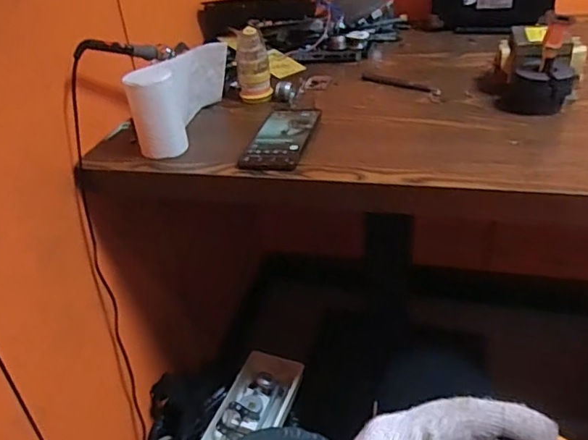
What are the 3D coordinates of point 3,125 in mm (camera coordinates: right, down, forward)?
(-319, -104, 573)

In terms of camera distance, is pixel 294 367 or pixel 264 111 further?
pixel 294 367

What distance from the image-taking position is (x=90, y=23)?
2.251ft

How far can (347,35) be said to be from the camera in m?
0.970

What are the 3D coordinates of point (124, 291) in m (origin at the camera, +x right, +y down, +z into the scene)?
(-0.260, 0.109, 0.812)

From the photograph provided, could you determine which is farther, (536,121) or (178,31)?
(178,31)

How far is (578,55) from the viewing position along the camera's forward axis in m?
0.702

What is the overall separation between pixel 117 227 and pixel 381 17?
620 mm

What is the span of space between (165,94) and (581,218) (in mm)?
887

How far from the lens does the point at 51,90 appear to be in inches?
25.11

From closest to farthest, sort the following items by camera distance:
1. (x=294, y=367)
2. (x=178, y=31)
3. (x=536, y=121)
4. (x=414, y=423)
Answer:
(x=414, y=423) < (x=536, y=121) < (x=178, y=31) < (x=294, y=367)

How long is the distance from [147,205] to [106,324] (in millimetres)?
189

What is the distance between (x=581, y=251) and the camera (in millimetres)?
1134

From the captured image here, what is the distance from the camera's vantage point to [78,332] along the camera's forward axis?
2.477 feet

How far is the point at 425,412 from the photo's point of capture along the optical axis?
12.15 inches

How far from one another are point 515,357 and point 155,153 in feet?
2.834

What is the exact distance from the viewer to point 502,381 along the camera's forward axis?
114.0 cm

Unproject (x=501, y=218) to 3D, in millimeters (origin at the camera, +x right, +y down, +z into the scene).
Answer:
(447, -4, 1207)

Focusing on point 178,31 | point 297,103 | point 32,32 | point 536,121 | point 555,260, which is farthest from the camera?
point 555,260

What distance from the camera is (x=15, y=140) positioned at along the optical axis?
1.928 feet

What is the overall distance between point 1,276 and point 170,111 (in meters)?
0.277

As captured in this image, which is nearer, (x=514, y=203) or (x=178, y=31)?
(x=178, y=31)

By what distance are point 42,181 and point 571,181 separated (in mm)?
587
